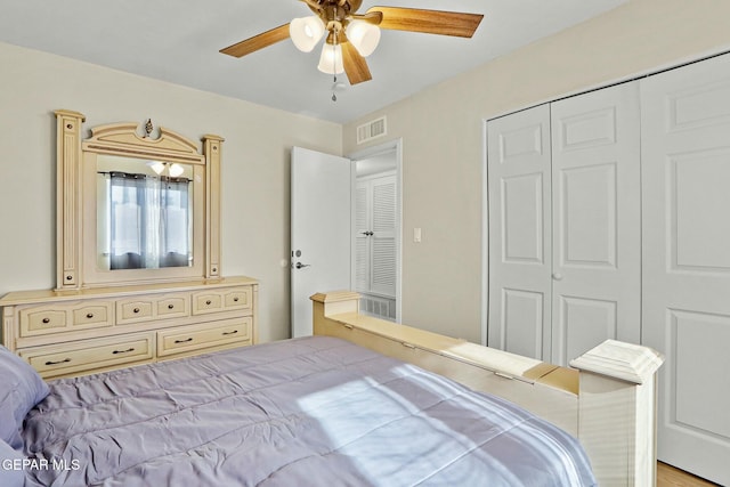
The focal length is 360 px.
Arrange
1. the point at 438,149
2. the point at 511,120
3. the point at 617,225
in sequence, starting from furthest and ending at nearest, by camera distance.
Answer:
the point at 438,149 → the point at 511,120 → the point at 617,225

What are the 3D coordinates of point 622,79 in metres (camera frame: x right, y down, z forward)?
(1.44, -0.92, 2.02)

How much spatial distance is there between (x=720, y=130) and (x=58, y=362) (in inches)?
152

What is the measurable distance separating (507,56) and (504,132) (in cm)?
52

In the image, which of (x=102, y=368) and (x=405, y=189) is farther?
(x=405, y=189)

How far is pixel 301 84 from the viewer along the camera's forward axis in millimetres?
3016

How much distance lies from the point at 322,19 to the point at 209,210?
2045 millimetres

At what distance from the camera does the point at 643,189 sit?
1952 millimetres

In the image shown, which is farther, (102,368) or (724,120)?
(102,368)

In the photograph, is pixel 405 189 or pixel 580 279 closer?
pixel 580 279

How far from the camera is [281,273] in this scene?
362cm

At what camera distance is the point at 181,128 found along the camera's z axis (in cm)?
308

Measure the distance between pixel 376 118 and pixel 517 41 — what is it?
1.52 m

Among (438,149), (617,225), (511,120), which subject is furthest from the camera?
(438,149)

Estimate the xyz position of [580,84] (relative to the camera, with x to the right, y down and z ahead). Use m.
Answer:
(1.30, -0.96, 2.18)

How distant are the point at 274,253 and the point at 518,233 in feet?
7.34

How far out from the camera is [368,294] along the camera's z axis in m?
5.44

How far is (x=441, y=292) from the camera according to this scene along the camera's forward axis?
9.78 feet

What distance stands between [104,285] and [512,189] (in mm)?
3054

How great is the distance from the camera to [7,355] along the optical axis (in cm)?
118

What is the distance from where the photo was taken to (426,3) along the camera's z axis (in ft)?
6.39

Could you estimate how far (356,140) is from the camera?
12.7ft

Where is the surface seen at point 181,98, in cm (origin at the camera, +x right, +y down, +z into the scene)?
(-156, -123, 307)
